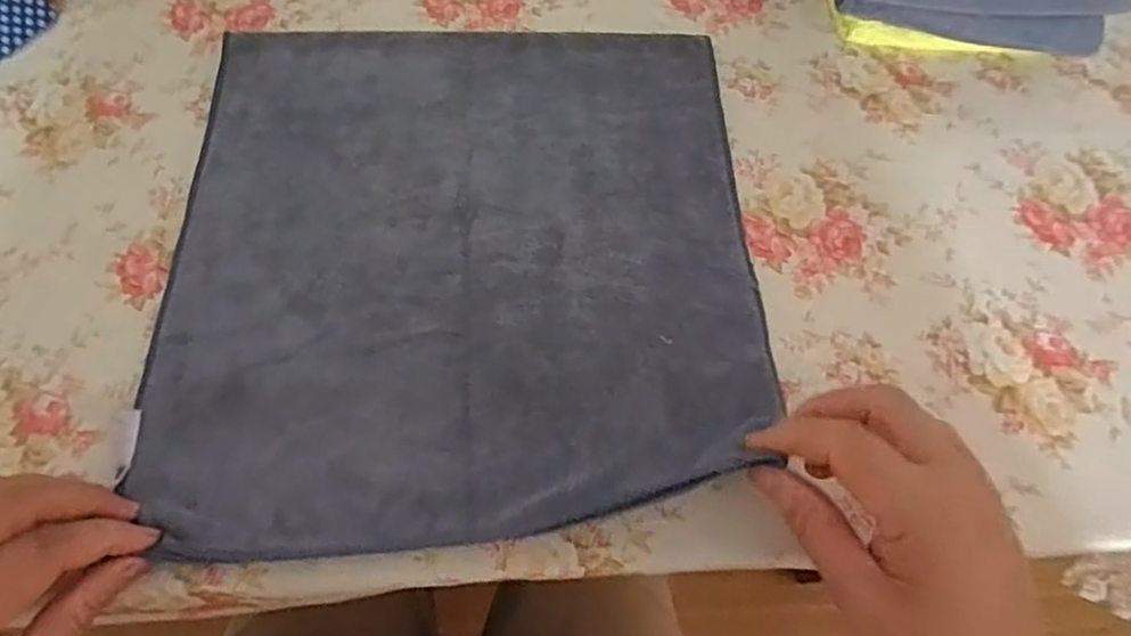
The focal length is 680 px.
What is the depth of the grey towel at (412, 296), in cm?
40.3
